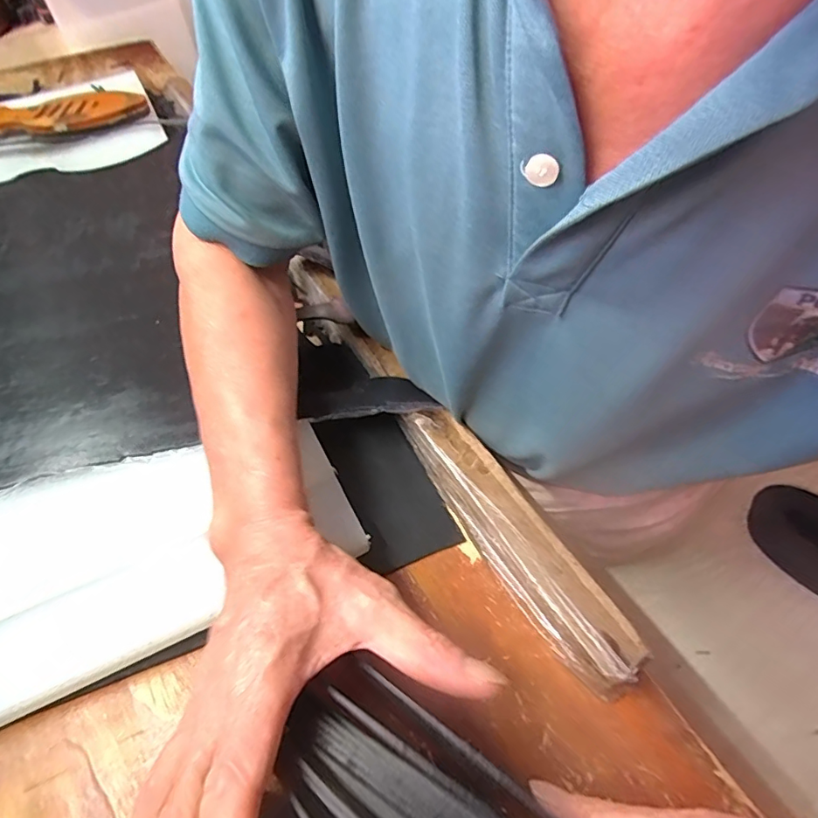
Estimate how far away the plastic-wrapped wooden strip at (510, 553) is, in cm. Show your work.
Opposite edges: (409, 413), (630, 684)
True size ≈ 23.0 cm
Apparent size = √((630 − 409)² + (684 − 413)²) = 350 px
Focal length ≈ 510 px
Distance from the camera = focal length × true size ÷ apparent size = 510 × 23.0 ÷ 350 = 33.5 cm
